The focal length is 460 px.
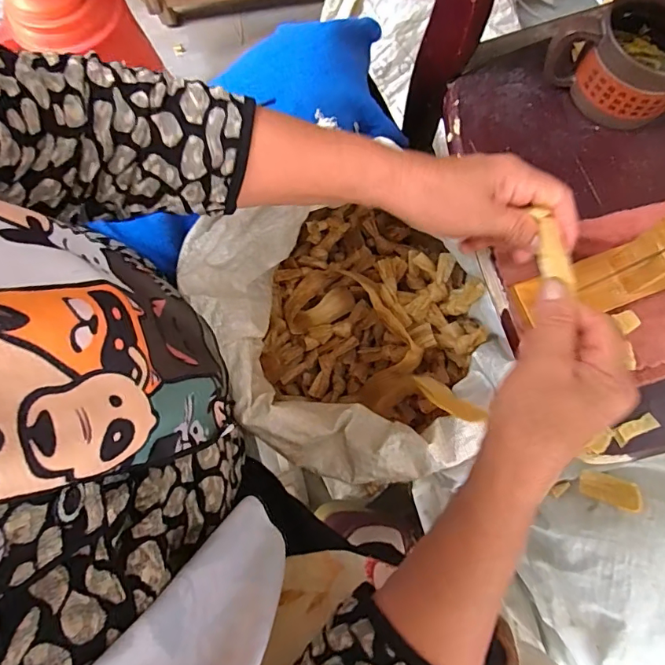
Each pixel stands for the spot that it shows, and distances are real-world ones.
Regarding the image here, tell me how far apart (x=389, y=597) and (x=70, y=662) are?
161 mm

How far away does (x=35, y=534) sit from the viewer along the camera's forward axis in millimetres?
180

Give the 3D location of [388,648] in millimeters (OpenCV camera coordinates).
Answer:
(30, 162, 254)

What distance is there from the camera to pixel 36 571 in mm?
183

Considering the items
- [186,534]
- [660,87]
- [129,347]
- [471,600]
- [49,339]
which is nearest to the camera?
[49,339]

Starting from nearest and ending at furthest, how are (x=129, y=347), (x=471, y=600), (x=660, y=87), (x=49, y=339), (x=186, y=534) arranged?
(x=49, y=339)
(x=129, y=347)
(x=471, y=600)
(x=186, y=534)
(x=660, y=87)

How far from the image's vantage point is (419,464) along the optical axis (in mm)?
402

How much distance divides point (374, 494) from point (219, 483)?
0.516 meters

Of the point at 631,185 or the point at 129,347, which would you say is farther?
the point at 631,185

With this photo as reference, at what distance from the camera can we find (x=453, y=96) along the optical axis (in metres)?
0.428

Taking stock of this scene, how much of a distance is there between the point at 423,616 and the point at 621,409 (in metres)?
0.151

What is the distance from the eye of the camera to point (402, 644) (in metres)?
0.253

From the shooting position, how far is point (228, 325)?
391mm

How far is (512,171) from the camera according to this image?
28.4 centimetres

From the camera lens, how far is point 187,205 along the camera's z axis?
313 millimetres

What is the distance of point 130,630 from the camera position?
201mm

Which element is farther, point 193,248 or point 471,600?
point 193,248

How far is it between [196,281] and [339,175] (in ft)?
0.559

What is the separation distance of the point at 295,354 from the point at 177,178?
0.305m

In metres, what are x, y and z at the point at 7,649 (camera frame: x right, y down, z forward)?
(-0.100, 0.097, 0.164)

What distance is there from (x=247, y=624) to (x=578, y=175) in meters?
0.428

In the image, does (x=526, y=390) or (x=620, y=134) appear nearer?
(x=526, y=390)

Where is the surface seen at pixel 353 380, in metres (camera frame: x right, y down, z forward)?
(0.026, 0.053, 0.545)
